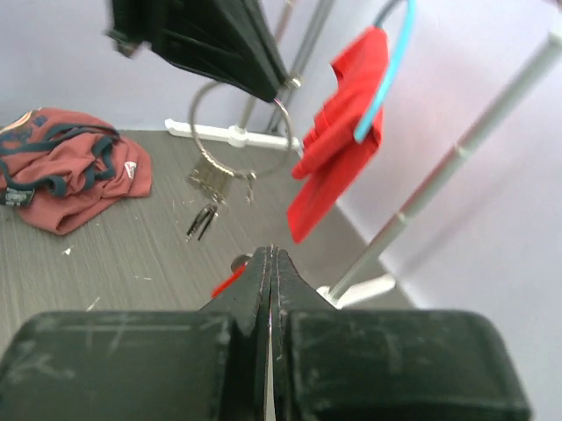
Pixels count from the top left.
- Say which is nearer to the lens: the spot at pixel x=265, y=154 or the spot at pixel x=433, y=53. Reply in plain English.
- Of the spot at pixel x=265, y=154 and the spot at pixel x=433, y=53, nearest the camera position is the spot at pixel x=433, y=53.
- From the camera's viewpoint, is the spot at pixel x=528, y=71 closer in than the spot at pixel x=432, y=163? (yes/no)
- Yes.
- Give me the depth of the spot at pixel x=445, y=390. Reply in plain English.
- The depth of the spot at pixel x=445, y=390 is 30 mm.
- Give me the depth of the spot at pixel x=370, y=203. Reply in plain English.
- The depth of the spot at pixel x=370, y=203 is 825 mm.
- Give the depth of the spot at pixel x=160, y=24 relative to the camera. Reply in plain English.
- In this image, the depth of the spot at pixel x=160, y=24 is roughly 192 mm.
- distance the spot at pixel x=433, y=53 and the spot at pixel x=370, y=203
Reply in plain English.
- In the real scene, the spot at pixel x=433, y=53 and the spot at pixel x=370, y=203 are separated by 339 mm, point to point.
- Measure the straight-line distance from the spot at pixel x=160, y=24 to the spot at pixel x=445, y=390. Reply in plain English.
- Going straight from the spot at pixel x=160, y=24 to the spot at pixel x=445, y=390 covers 217 mm.
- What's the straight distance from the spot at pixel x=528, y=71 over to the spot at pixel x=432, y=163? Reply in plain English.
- The direct distance between the spot at pixel x=528, y=71 and the spot at pixel x=432, y=163 works out to 373 mm.
